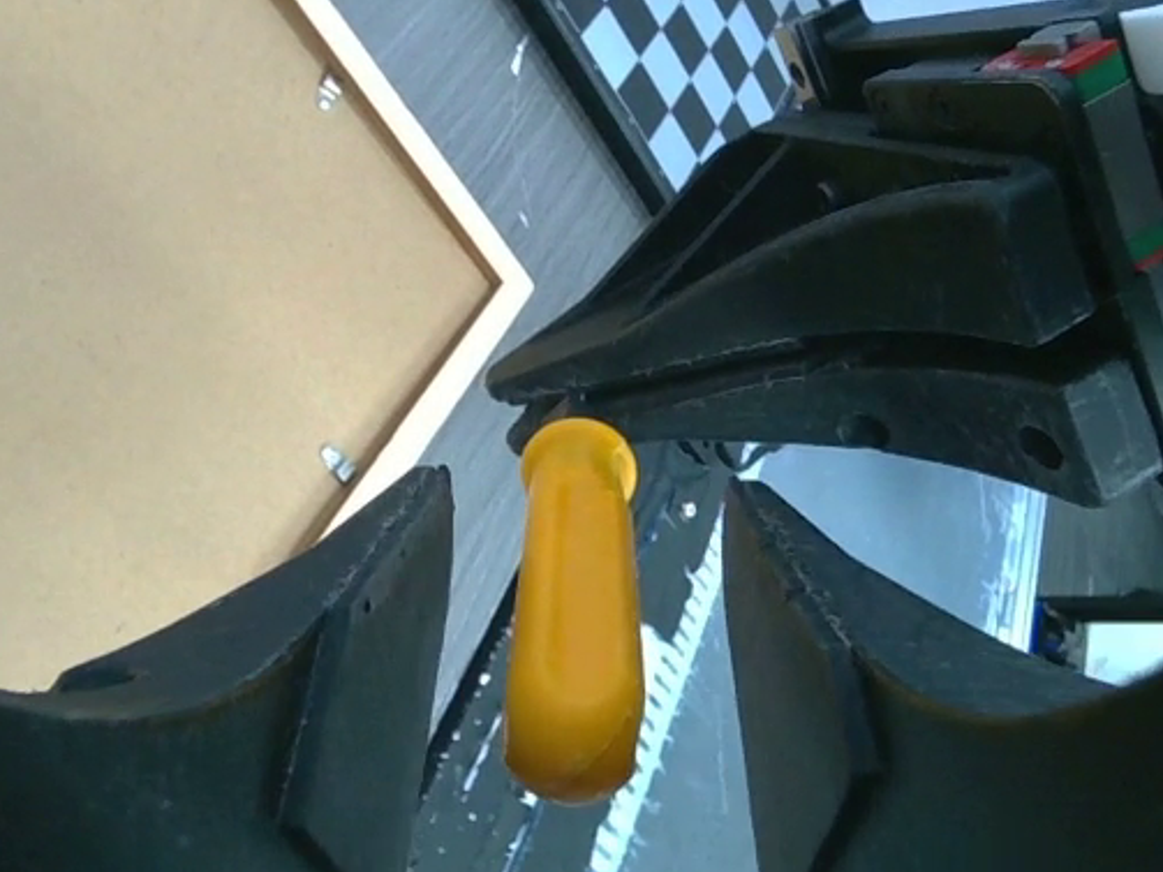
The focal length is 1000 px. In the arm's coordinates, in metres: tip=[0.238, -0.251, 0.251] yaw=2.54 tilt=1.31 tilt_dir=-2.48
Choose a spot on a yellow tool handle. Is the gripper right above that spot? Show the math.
Yellow tool handle: at (574, 701)
Going straight down, the gripper lands at: (15, 573)
Offset right in the image: about -0.028 m (measured in the arm's xy plane; from this camera angle, the point appears right of the landing spot)
Offset up in the image: about -0.030 m
Image right, in the arm's axes = (cos(yaw), sin(yaw)) = (cos(2.54), sin(2.54)) = (-0.824, 0.566)
Image up, in the arm's axes = (-sin(yaw), cos(yaw)) = (-0.566, -0.824)
Move = offset right * image right + offset up * image up = -0.028 * (-0.824, 0.566) + (-0.030) * (-0.566, -0.824) = (0.040, 0.009) m
Goal = tip + move = (0.238, -0.251) + (0.040, 0.009) = (0.278, -0.242) m
Length of the move = sqrt(0.040^2 + 0.009^2) = 0.041 m
Lined up (within 0.02 m)? 0.041 >= 0.02, so no
